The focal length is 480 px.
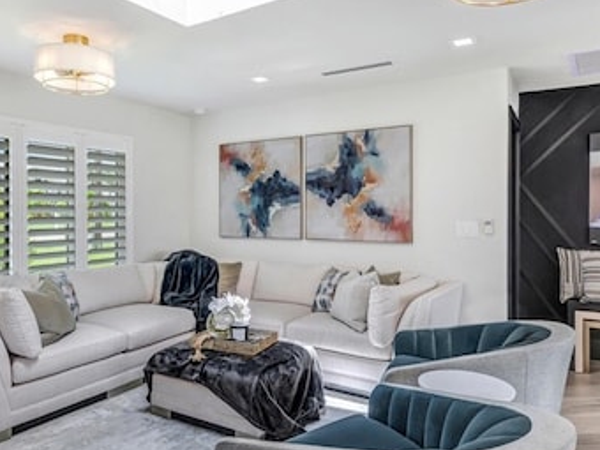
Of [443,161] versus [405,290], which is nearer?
[405,290]

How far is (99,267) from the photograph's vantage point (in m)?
4.43

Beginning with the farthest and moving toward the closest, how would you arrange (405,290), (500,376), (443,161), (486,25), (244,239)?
(244,239) → (443,161) → (405,290) → (486,25) → (500,376)

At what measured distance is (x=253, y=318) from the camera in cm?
420

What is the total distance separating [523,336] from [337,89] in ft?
9.46

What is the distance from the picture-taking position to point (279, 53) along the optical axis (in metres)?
3.53

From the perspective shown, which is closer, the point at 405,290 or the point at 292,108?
the point at 405,290

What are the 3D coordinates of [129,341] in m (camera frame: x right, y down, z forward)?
(-1.33, 0.89, 3.61)

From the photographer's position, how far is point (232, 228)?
5463 millimetres

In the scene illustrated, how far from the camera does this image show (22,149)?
12.6 feet

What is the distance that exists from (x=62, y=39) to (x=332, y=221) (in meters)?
2.93

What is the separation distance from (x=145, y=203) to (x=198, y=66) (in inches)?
76.4

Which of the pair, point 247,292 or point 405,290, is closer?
point 405,290

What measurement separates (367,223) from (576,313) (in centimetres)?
190

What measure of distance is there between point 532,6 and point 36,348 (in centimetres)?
361

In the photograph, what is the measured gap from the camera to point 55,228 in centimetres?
411

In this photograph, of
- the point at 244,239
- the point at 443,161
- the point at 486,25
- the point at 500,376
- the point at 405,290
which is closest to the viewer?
the point at 500,376

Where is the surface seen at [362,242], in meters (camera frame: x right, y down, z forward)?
(0.58, 0.16, 4.75)

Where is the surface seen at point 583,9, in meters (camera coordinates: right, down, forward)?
(1.63, -1.27, 2.90)

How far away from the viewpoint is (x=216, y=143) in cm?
556

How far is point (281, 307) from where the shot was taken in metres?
4.42

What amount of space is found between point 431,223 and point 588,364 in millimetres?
1782

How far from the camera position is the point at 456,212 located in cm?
436
